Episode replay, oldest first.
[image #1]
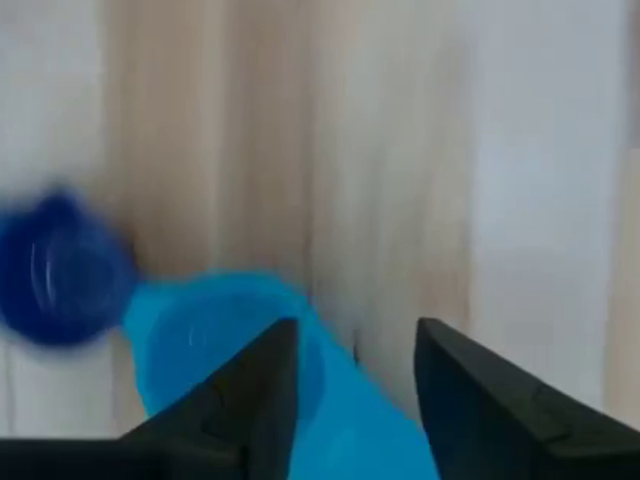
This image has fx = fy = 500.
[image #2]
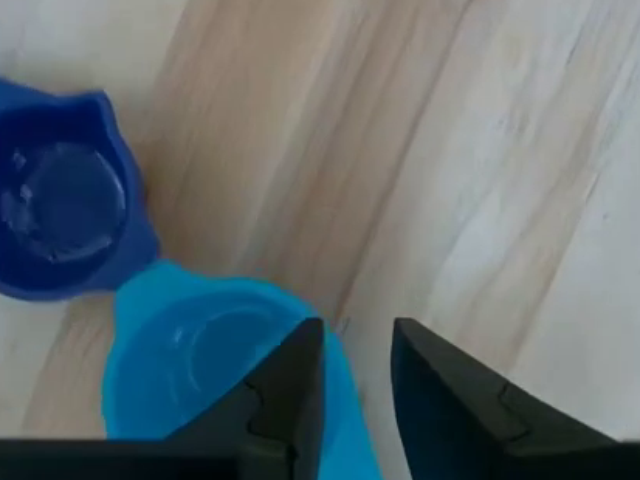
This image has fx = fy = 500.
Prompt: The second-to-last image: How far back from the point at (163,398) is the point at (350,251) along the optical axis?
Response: About 2.6 centimetres further away.

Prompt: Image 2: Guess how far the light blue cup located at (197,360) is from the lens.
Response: Maybe 13.4 centimetres.

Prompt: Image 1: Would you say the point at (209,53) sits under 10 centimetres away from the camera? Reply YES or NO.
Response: NO

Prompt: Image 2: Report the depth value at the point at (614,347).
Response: The depth is 14.7 centimetres.

